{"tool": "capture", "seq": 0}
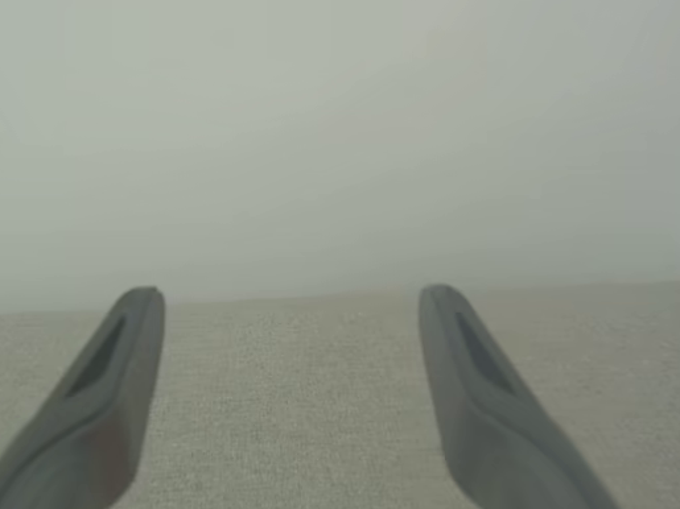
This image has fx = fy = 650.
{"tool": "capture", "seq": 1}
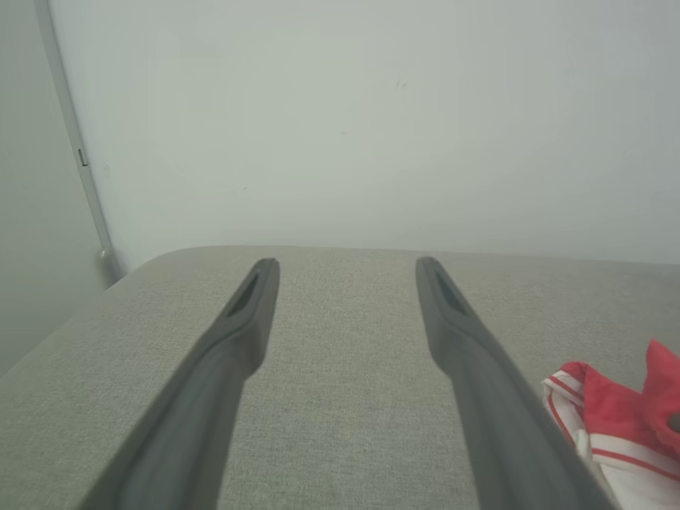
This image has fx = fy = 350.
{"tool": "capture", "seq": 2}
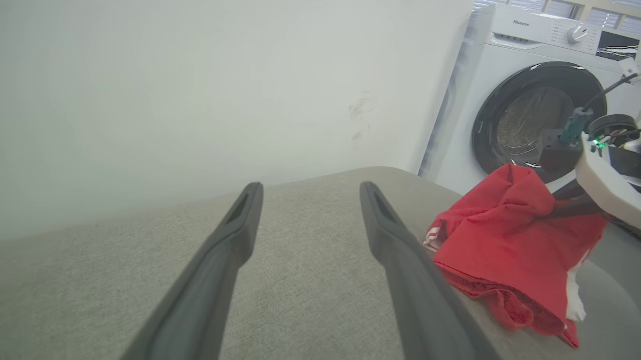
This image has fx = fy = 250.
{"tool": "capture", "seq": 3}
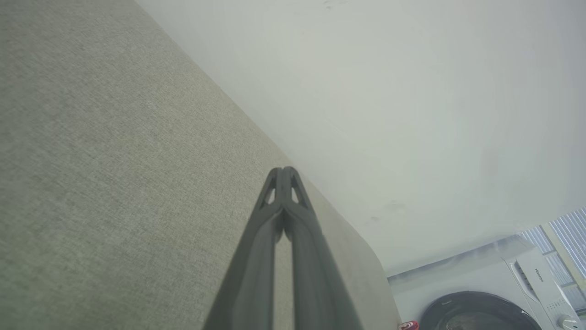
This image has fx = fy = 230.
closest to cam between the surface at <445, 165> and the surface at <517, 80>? The surface at <517, 80>
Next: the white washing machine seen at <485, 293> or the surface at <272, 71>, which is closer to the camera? The surface at <272, 71>
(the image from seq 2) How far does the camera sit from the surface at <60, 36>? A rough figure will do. Approx. 342 mm
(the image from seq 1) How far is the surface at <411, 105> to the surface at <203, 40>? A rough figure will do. Approx. 405 mm
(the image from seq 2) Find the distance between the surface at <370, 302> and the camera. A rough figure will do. Approx. 236 mm
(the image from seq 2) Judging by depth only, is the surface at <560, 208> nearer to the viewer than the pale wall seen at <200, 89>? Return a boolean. True
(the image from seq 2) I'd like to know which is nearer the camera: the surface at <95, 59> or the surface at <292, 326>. The surface at <292, 326>
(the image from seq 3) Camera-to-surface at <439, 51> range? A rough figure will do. Approx. 563 mm
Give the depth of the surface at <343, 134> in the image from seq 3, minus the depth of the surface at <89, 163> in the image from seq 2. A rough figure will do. 278 mm
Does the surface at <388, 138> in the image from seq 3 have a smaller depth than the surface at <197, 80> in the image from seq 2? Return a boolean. False
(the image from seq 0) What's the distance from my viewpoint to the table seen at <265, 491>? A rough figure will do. Approx. 309 mm
